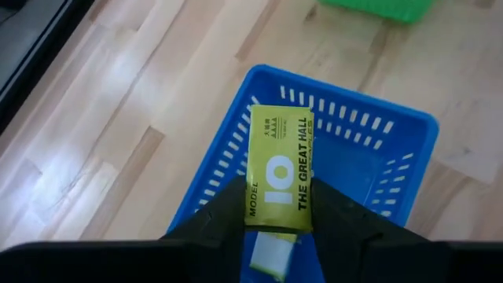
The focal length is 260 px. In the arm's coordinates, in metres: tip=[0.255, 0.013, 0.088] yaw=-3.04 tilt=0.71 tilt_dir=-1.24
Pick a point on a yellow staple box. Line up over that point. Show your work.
Yellow staple box: pixel (280, 169)
Where the gripper would land: (277, 188)
Offset right in the image ≈ 0.003 m
Offset up in the image ≈ 0.005 m
Image right, in the arm's axes = (cos(yaw), sin(yaw)) = (cos(-3.04), sin(-3.04)) = (-0.995, -0.101)
Image up, in the arm's axes = (-sin(yaw), cos(yaw)) = (0.101, -0.995)
Move = offset right × image right + offset up × image up = 0.003 × (-0.995, -0.101) + 0.005 × (0.101, -0.995) = (-0.002, -0.005) m
New position = tip + move = (0.255, 0.013) + (-0.002, -0.005) = (0.253, 0.008) m
Distance to move = √((-0.002)² + (-0.005)²) = 0.005 m
Lined up before the move (within 0.02 m)? 0.005 < 0.02, so yes
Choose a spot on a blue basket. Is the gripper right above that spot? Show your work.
Blue basket: pixel (393, 157)
Where the gripper would land: (277, 188)
Offset right in the image ≈ 0.079 m
Offset up in the image ≈ 0.035 m
Image right, in the arm's axes = (cos(yaw), sin(yaw)) = (cos(-3.04), sin(-3.04)) = (-0.995, -0.101)
Image up, in the arm's axes = (-sin(yaw), cos(yaw)) = (0.101, -0.995)
Move = offset right × image right + offset up × image up = 0.079 × (-0.995, -0.101) + 0.035 × (0.101, -0.995) = (-0.075, -0.043) m
New position = tip + move = (0.255, 0.013) + (-0.075, -0.043) = (0.180, -0.030) m
Distance to move = √((-0.075)² + (-0.043)²) = 0.086 m
Lined up (within 0.02 m)? 0.086 ≥ 0.02, so no
